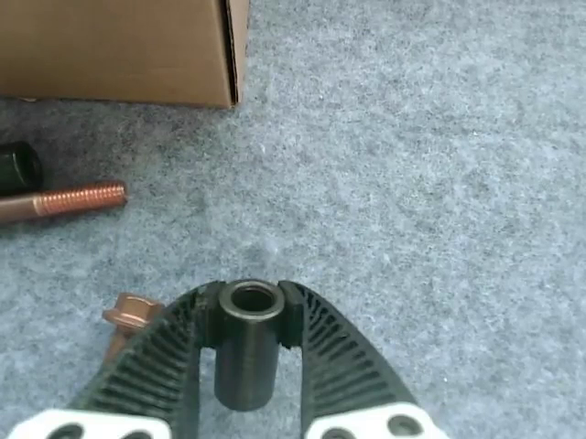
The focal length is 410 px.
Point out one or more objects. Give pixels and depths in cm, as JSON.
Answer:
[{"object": "dark sleeve", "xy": [244, 357], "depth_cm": 11.0}]

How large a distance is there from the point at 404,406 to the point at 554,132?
0.153 meters

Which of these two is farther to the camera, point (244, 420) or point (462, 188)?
point (462, 188)

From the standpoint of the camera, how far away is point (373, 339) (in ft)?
0.485

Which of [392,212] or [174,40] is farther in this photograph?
[392,212]

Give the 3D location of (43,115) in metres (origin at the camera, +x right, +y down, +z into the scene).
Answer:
(-0.104, -0.042, 0.167)

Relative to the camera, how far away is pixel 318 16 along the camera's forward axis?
0.189m

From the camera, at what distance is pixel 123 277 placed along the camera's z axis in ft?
0.491

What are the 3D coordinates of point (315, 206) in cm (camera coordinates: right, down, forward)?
(0.6, -0.5, 16.2)

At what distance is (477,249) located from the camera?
0.161m

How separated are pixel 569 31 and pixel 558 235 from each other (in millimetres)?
104

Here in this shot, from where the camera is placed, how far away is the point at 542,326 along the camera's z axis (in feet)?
0.501

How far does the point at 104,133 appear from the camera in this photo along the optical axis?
0.546ft

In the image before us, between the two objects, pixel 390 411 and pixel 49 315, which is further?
pixel 49 315

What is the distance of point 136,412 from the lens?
0.078 m

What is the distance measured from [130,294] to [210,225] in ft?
0.121

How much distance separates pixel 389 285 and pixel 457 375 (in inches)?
1.50

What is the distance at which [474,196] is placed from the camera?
167 millimetres
